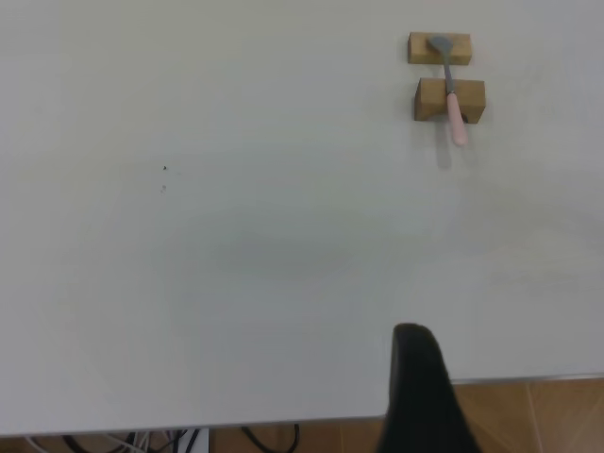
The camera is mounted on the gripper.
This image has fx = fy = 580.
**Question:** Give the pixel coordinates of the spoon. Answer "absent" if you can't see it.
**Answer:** 450,90

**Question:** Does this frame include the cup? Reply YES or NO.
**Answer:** NO

